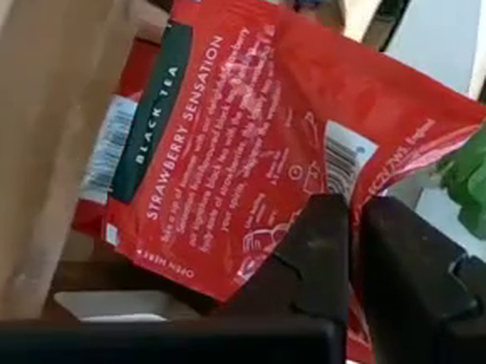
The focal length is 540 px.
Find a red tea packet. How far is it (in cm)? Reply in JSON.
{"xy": [282, 114], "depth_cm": 11.6}
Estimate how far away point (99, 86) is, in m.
0.120
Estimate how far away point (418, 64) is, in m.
0.372
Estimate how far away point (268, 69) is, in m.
0.117
